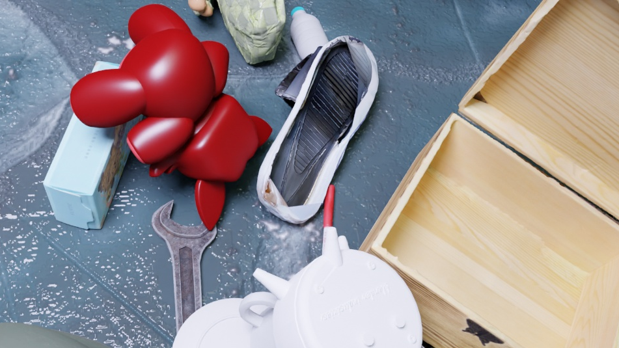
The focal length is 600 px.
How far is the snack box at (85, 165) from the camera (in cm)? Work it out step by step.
Opposite edges: (136, 118), (94, 229)
Actual size parallel to the image plane ≈ 13.0 cm
Size in the image = sqrt((136 - 94)^2 + (229 - 118)^2) = 119 px
Distance from the camera = focal length * actual size / size in the image = 600 * 13.0 / 119 = 65.5 cm
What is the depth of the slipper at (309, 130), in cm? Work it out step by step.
Opposite edges: (355, 38), (267, 209)
Actual size parallel to the image plane ≈ 23.4 cm
Size in the image = sqrt((355 - 267)^2 + (209 - 38)^2) = 192 px
Distance from the camera = focal length * actual size / size in the image = 600 * 23.4 / 192 = 73.1 cm
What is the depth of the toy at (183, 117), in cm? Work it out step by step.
Opposite edges: (73, 85), (222, 211)
Actual size parallel to the image plane ≈ 20.5 cm
Size in the image = sqrt((222 - 73)^2 + (211 - 85)^2) = 195 px
Distance from the camera = focal length * actual size / size in the image = 600 * 20.5 / 195 = 63.1 cm
